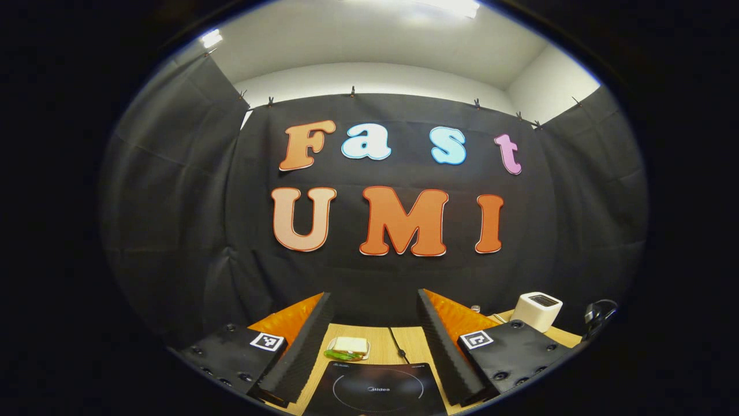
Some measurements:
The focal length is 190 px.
**How far does the camera sit from the spot at (484, 309)? A rough figure will do.**
0.63 m

**If you measured straight from the spot at (382, 286) to the spot at (500, 203) with a ruler, what would you get? A rough figure will do.**
0.69 m

**Which of the spot at (271, 149) or the spot at (500, 203) is the shorter distance from the camera?**
the spot at (500, 203)

**How far would I have to move to get from the spot at (374, 225) to the spot at (271, 149) in a straight line? A rough figure will do.**
0.71 m

**How much distance separates the camera from the spot at (384, 214)? A rough figure will do.**
0.74 m

